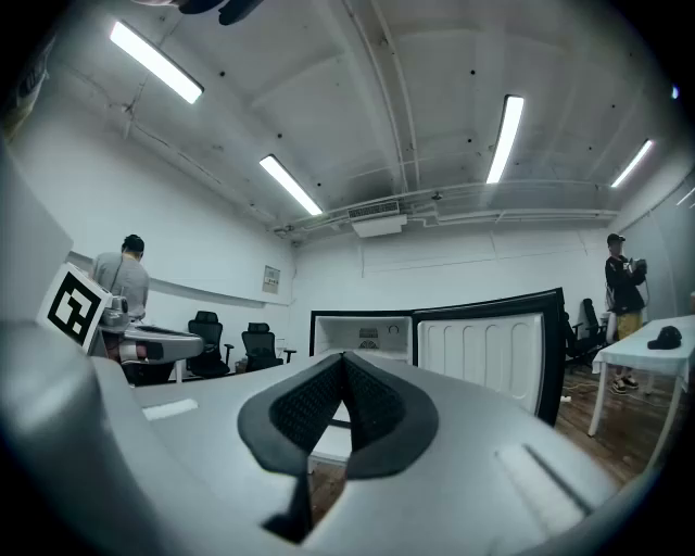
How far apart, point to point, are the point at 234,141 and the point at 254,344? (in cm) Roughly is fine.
Looks like 279 centimetres.
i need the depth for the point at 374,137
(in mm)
The camera is 1727 millimetres from the point at 374,137.
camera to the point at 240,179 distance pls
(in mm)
Depth: 2223 millimetres.
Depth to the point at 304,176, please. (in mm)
The depth is 2362 millimetres.
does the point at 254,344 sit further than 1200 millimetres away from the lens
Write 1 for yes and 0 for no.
1
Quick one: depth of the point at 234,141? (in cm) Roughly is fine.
Depth: 156 centimetres.
